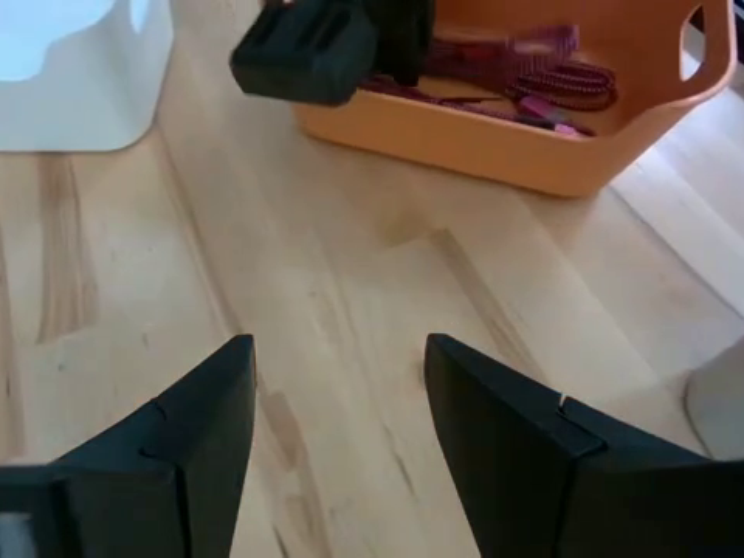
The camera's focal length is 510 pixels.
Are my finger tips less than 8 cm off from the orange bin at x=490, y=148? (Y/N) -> N
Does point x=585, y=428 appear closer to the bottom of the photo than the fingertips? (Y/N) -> Y
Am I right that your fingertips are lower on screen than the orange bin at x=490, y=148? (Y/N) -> Y
